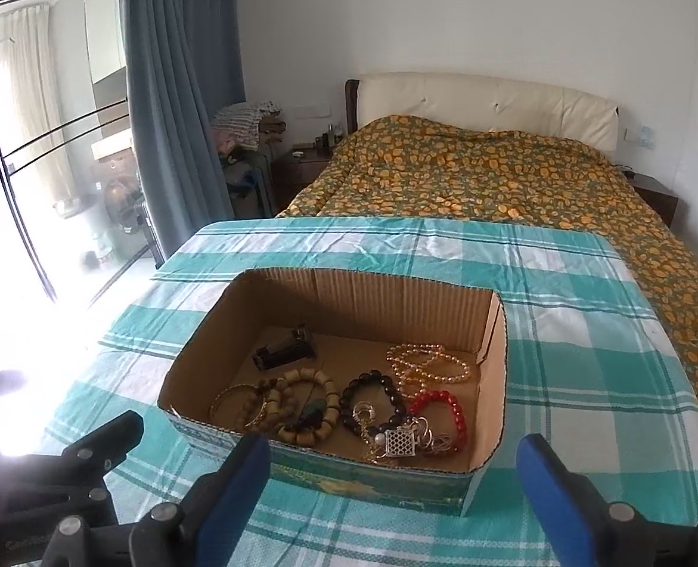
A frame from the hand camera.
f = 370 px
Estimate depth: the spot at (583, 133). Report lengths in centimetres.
182 centimetres.
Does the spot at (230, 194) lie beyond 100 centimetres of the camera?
Yes.
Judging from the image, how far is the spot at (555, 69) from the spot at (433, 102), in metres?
0.86 metres.
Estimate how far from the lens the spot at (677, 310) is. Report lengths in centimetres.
78 centimetres.
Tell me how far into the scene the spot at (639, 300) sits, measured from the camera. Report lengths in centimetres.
44 centimetres.
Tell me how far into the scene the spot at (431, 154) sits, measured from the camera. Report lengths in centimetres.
188 centimetres.
